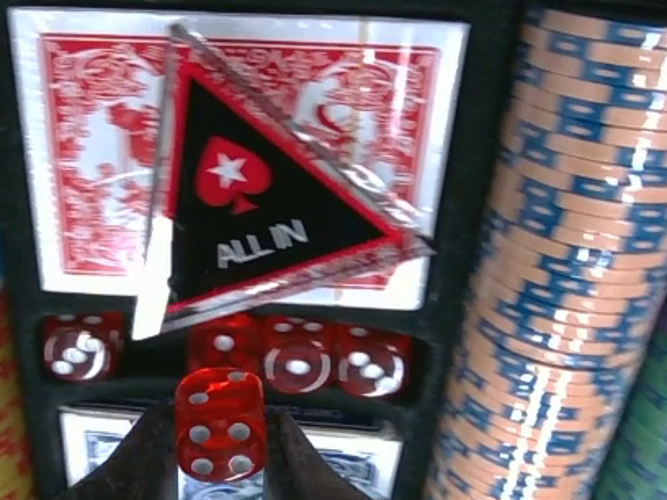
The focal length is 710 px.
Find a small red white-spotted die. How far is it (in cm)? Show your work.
Position in the image: (218, 406)
Endpoints: (219, 368), (219, 481)
Size in pixels = 481 - 368 = 113 px
Real size ~ 2.3 cm
Distance from the camera = focal length * real size / size in pixels = 710 * 2.3 / 113 = 14.5 cm
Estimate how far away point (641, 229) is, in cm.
13.2
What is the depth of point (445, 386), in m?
0.179
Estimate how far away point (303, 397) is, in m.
0.190
